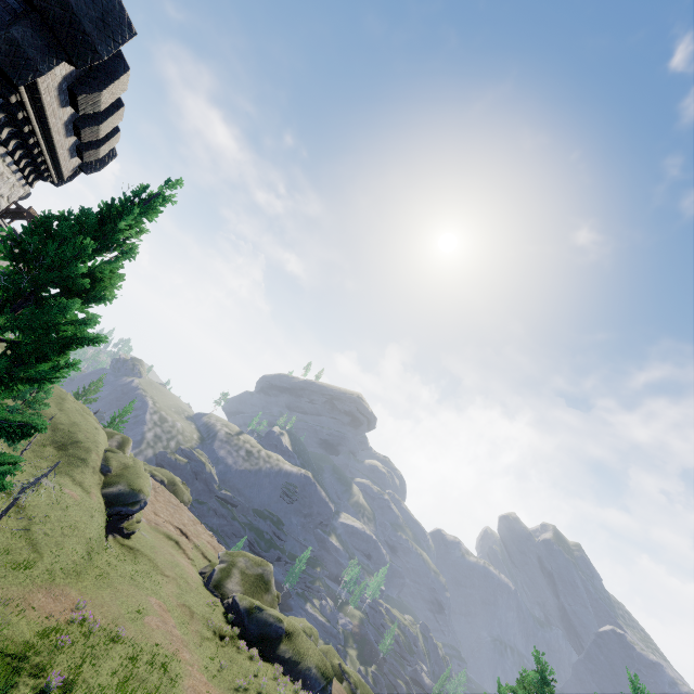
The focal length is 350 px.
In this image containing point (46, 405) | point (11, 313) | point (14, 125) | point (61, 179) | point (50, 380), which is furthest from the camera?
point (46, 405)

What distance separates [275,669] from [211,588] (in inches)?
531

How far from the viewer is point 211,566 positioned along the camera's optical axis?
140 ft

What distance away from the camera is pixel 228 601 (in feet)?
113

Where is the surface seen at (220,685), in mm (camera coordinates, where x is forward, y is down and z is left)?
(22422, 21896, 8163)

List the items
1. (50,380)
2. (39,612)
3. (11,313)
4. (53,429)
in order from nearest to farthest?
1. (11,313)
2. (50,380)
3. (39,612)
4. (53,429)

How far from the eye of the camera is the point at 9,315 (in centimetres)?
675

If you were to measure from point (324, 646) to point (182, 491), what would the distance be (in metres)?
36.9

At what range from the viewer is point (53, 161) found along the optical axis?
13.5 m

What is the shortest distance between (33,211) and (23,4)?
43.4 m

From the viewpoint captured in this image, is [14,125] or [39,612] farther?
[39,612]

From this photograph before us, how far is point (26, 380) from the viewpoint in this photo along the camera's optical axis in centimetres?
659

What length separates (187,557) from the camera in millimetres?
42906

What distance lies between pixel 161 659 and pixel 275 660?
11271 millimetres

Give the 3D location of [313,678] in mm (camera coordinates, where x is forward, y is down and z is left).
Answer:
(26875, 25657, 2562)

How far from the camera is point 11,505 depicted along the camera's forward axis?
68.0ft

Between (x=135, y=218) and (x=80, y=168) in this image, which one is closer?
(x=135, y=218)

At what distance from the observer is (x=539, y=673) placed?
19812mm

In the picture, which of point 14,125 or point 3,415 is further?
point 14,125

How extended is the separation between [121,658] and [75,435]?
28765 millimetres

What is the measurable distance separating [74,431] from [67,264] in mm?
44038

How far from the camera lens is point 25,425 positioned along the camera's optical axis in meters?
7.51

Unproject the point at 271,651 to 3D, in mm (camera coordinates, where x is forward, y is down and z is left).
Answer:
(28906, 25338, 6278)
